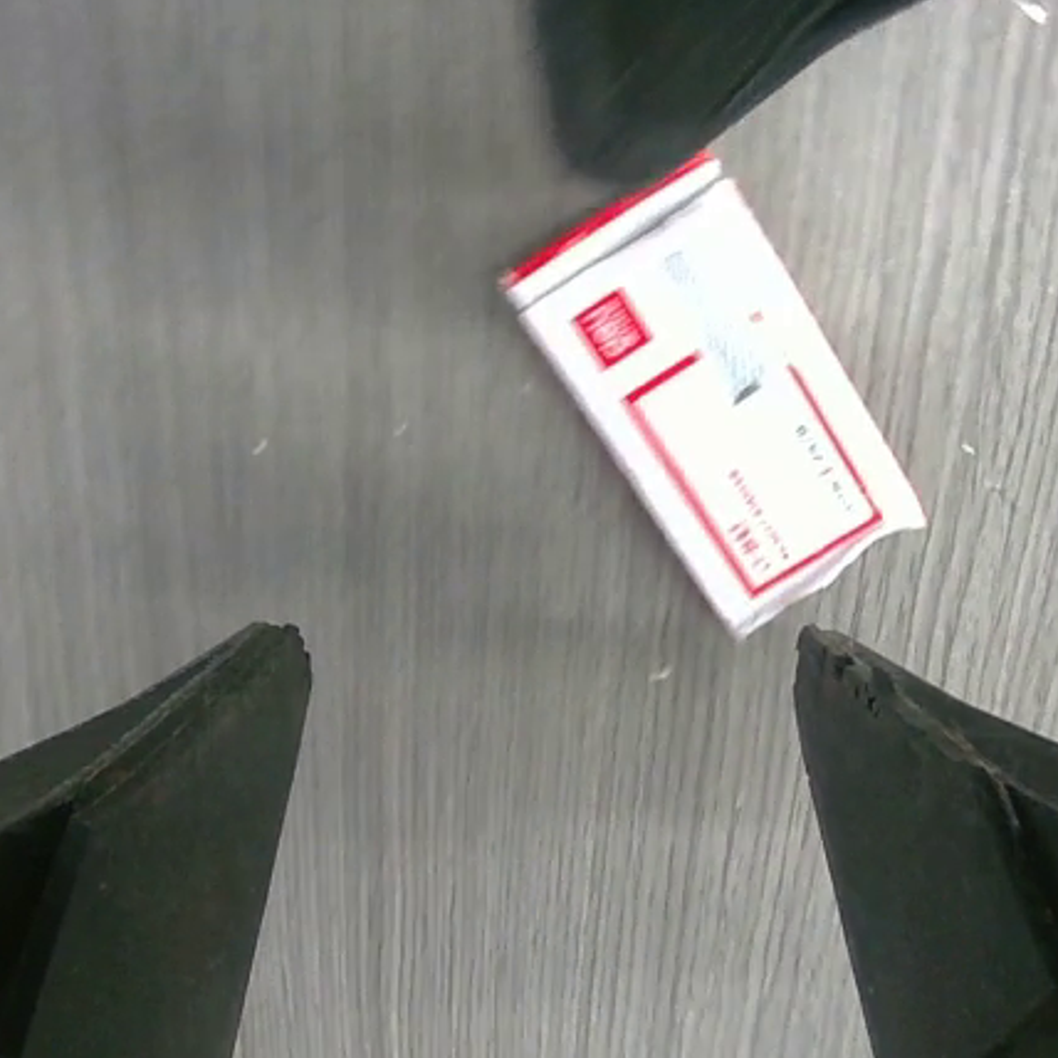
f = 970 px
- Whats the length of the small red-and-white box at [715, 404]
- It's about 7.2 cm long.
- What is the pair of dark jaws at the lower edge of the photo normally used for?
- They are normally used for grasping and holding objects.
- Check whether the width of the small red-and-white box at [715, 404] is under 1.7 cm. (yes/no)
- no
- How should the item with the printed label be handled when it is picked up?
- It should be gripped gently by its sides so that it is not crushed.
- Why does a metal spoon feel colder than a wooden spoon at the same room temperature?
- Metal conducts heat away from the hand more quickly than wood does.
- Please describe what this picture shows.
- A white box with red markings lies on a grey wood-grained surface, with two dark gripper jaws in the lower corners and another dark object at the top.
